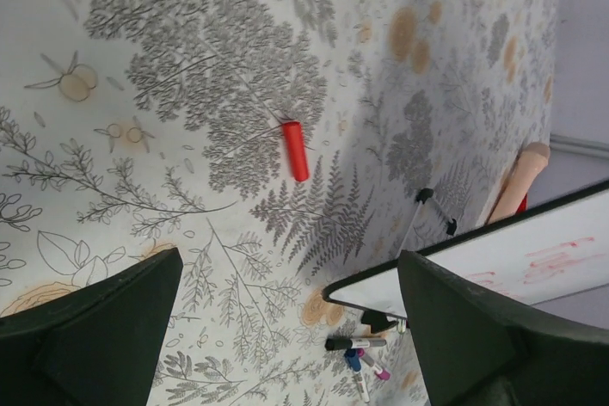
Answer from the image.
The marker seen at (383, 374) — left of the gripper or not? no
How far are the tips of the gripper jaws from the whiteboard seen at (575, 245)? 10.6 in
Along the approach direction, how far must the gripper still advance to reach the marker seen at (383, 374)? 2.7 in
